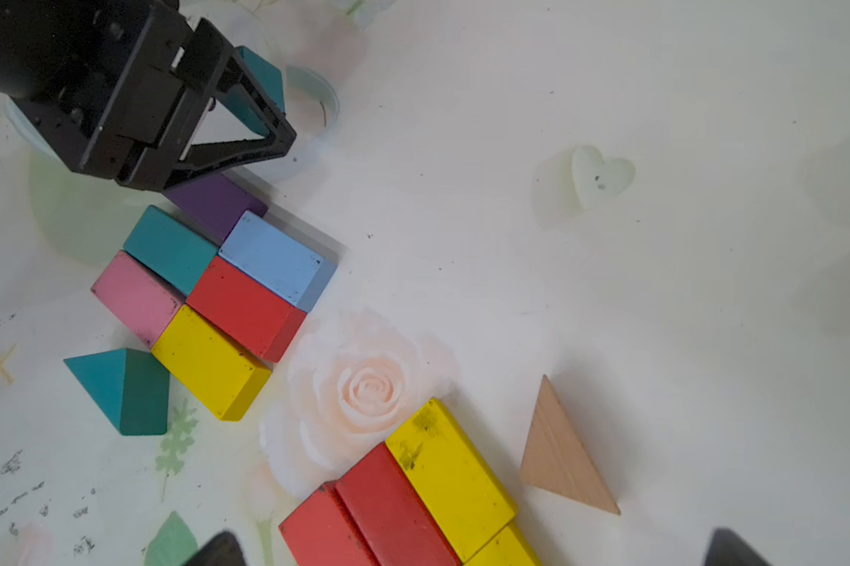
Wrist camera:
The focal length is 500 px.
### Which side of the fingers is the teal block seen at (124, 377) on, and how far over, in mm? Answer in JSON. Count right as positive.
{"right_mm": -177}

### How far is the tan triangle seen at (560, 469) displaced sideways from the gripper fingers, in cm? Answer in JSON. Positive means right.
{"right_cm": 3.4}

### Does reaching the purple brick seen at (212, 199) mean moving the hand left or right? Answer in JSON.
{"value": "left"}

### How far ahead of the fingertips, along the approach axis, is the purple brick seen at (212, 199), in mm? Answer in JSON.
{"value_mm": 206}

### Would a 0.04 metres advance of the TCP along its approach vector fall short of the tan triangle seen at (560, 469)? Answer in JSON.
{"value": true}

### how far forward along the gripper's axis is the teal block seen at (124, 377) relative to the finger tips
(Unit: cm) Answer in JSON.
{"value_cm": 13.6}

